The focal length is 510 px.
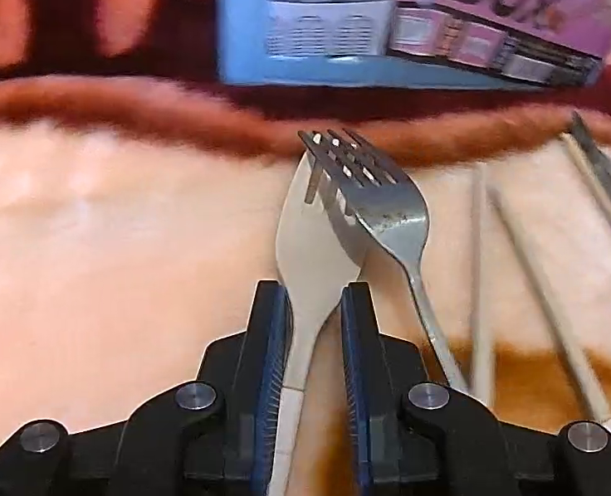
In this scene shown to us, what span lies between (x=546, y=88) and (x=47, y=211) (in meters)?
0.21

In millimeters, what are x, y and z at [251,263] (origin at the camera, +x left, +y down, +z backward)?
(15, 4, -143)

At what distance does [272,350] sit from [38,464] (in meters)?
0.05

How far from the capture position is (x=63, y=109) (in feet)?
0.54

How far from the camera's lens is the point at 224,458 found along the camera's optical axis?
0.07 meters

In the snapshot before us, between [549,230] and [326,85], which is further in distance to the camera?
[326,85]

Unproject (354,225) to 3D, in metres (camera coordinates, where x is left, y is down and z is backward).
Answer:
(-0.014, -0.006, -0.144)

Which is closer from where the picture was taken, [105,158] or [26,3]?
[105,158]

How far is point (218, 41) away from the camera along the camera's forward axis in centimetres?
19.7

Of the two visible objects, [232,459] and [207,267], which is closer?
[232,459]

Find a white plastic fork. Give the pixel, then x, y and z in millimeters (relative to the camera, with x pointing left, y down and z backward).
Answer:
[300,253], at (1, 2, -139)

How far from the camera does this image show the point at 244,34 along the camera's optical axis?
172 mm

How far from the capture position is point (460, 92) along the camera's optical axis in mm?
196

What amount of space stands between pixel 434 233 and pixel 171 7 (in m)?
0.15

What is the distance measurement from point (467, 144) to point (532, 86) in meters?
0.06

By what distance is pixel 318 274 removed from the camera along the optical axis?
13.6 cm

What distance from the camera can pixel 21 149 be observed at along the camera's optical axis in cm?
15.1

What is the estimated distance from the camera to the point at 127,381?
0.12 meters
